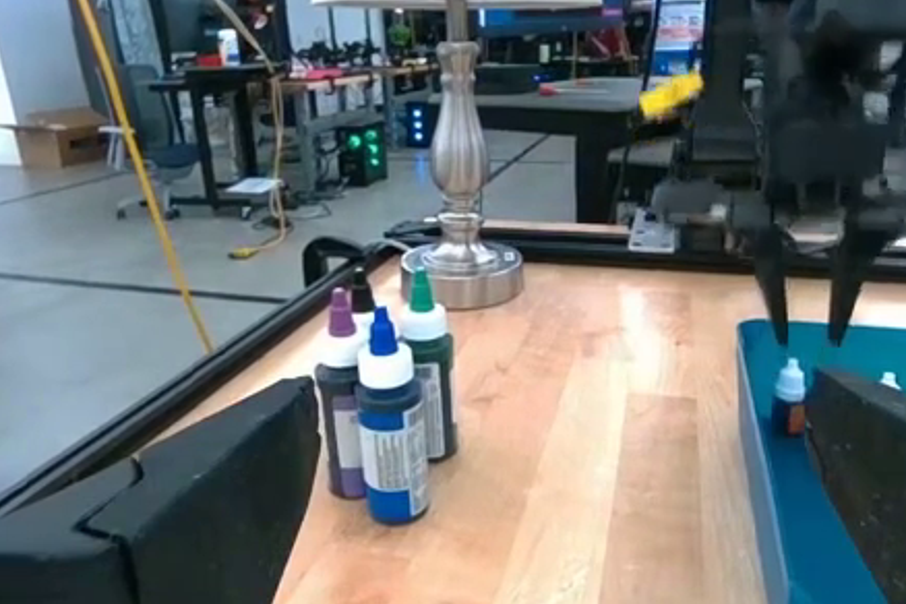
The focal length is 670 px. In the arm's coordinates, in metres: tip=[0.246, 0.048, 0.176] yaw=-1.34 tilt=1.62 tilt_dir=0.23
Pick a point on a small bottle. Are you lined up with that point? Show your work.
Small bottle: at (429, 338)
Where the gripper would land if lowered vertically: below the image
Gap right in the image ≈ -0.051 m
Gap up in the image ≈ 0.263 m
Image right, in the arm's axes = (cos(yaw), sin(yaw)) = (cos(-1.34), sin(-1.34)) = (0.229, -0.973)
Image up, in the arm's axes = (-sin(yaw), cos(yaw)) = (0.973, 0.229)
Move = gap right * image right + gap up * image up = -0.051 * (0.229, -0.973) + 0.263 * (0.973, 0.229) = (0.244, 0.110) m
New position = tip + move = (0.246, 0.048) + (0.244, 0.110) = (0.490, 0.158) m
Length of the move = sqrt(0.244^2 + 0.110^2) = 0.268 m
Lined up (within 0.02 m)? 0.268 >= 0.02, so no
